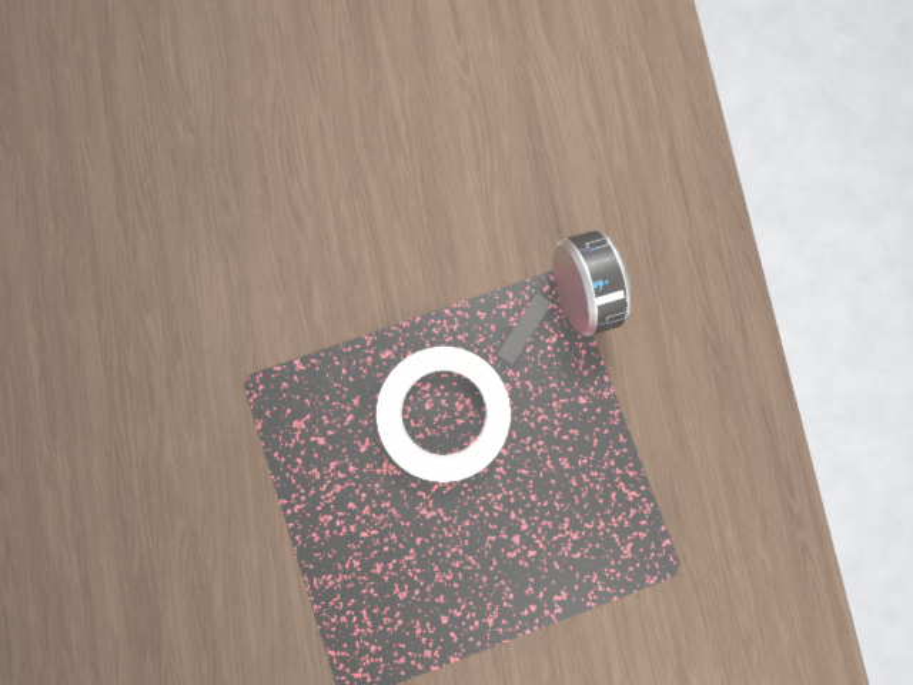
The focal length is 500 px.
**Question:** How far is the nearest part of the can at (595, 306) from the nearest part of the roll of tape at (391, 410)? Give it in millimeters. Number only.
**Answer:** 79

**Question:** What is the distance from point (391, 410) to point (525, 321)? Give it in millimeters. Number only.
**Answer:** 145

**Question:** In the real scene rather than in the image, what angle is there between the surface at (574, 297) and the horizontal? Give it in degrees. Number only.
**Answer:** 90

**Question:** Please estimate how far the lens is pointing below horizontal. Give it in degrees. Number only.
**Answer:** 84

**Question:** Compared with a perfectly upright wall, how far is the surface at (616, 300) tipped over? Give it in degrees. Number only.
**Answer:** 56

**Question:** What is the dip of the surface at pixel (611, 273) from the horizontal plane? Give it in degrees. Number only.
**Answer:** 3

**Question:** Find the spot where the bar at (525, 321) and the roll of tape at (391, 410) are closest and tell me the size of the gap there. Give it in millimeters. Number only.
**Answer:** 14

